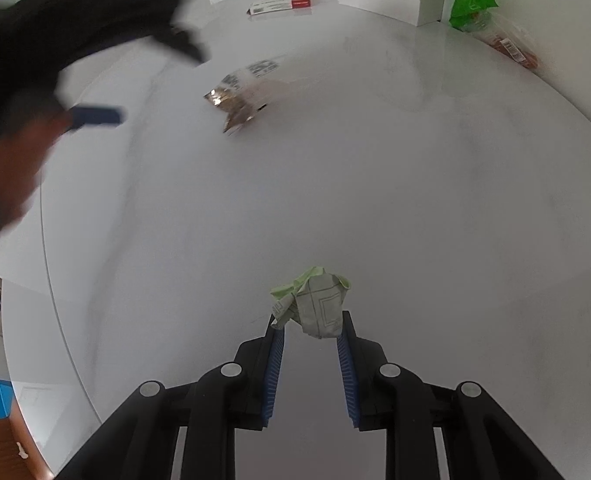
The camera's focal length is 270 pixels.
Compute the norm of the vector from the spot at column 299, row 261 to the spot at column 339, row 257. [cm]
3.0 centimetres.
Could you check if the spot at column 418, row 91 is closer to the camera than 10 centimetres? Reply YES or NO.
NO.
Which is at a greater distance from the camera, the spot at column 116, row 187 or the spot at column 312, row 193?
The spot at column 116, row 187.
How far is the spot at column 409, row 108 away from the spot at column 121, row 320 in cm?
36.4 centimetres.
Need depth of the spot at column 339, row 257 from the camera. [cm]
19.8 centimetres.
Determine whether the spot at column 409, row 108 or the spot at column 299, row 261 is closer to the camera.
The spot at column 299, row 261.
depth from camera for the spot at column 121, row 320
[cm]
20.9 centimetres.
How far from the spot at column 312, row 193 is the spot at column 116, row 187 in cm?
24.7 centimetres.
